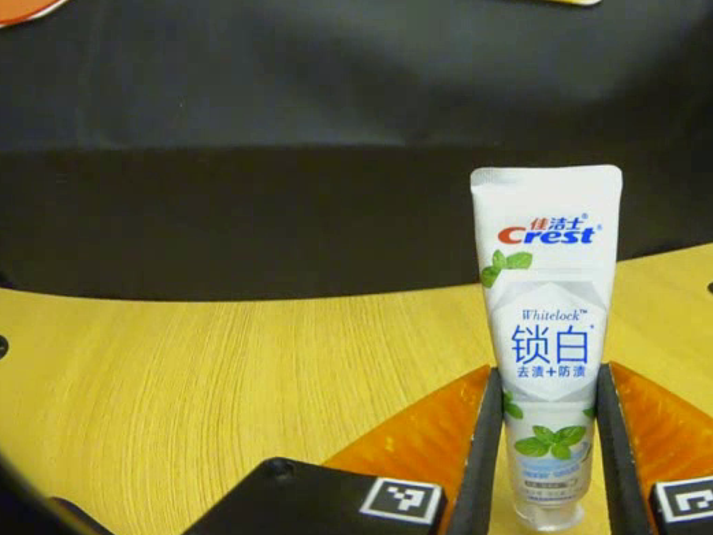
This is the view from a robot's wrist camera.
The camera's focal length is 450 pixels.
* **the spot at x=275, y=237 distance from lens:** 0.42 meters
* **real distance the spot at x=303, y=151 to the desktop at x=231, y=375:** 0.22 meters
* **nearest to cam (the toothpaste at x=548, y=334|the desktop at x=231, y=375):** the toothpaste
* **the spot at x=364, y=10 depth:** 0.33 meters
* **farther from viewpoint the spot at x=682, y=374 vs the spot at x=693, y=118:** the spot at x=693, y=118
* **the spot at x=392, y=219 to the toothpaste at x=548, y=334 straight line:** 0.32 meters
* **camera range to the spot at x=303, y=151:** 0.38 meters
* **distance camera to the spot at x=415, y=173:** 0.40 meters
